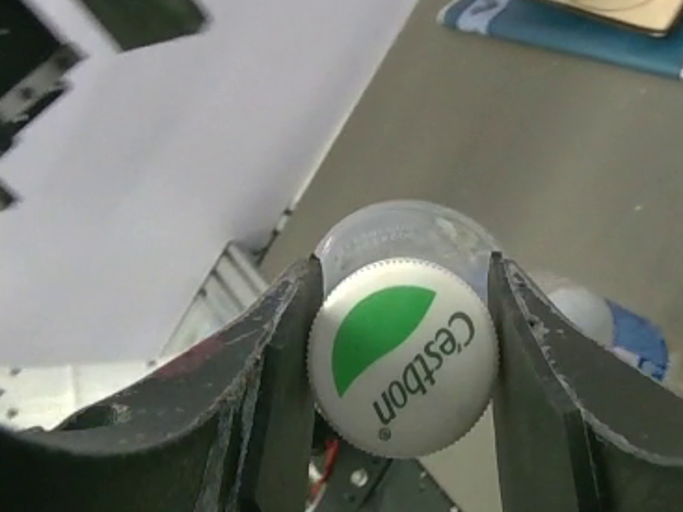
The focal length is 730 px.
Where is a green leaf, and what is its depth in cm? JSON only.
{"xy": [388, 315], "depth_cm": 11.7}
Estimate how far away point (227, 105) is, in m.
0.865
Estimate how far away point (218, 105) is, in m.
0.857
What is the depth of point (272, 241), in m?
0.920
